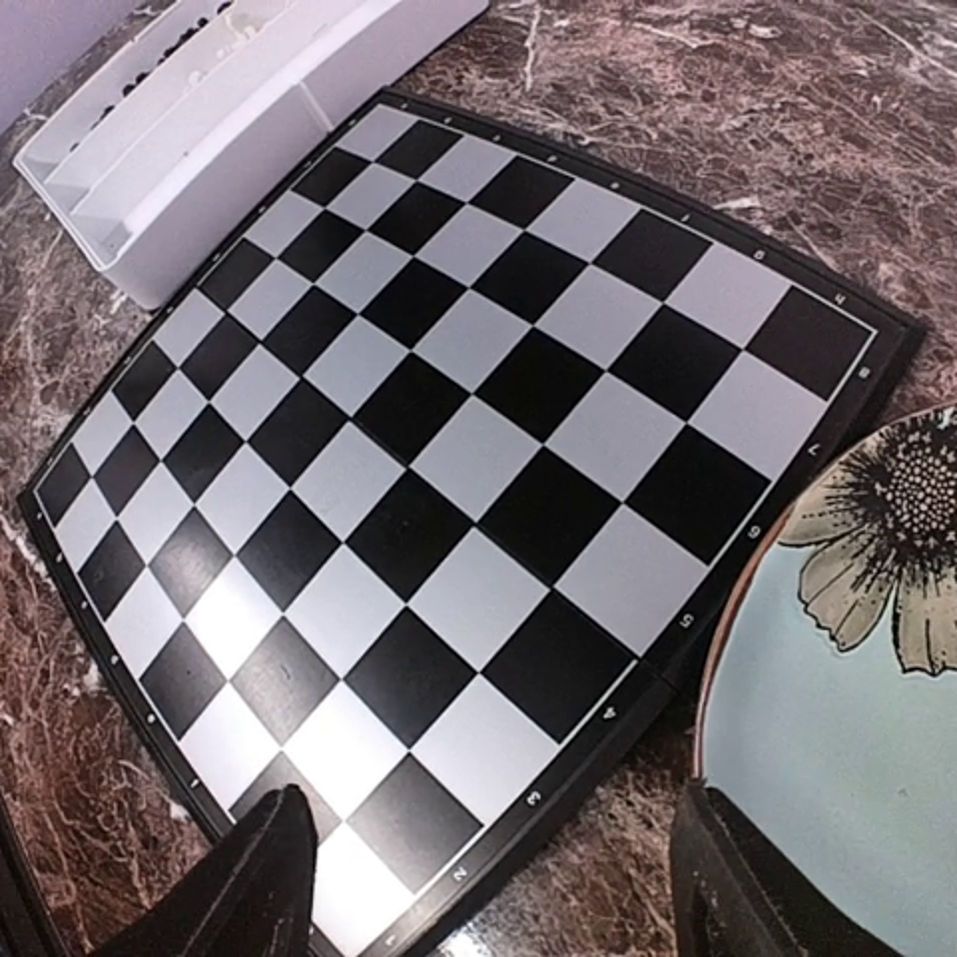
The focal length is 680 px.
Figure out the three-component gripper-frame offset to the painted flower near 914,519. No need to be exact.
Right 12 centimeters; up 0 centimeters; forward 9 centimeters
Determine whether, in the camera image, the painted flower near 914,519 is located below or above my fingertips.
Above
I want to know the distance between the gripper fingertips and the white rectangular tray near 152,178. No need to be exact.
Approximately 41 centimeters
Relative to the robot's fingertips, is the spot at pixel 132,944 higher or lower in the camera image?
Lower
